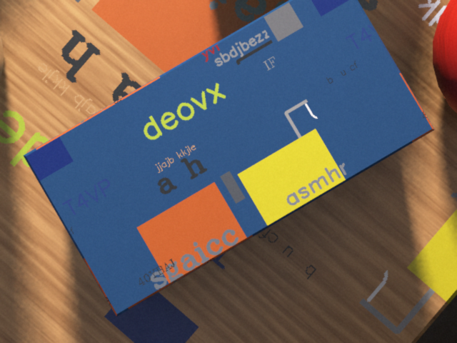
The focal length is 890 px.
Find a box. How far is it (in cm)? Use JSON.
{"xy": [226, 145], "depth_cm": 32.0}
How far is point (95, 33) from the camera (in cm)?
39.7
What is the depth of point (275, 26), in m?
0.321
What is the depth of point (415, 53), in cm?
39.6
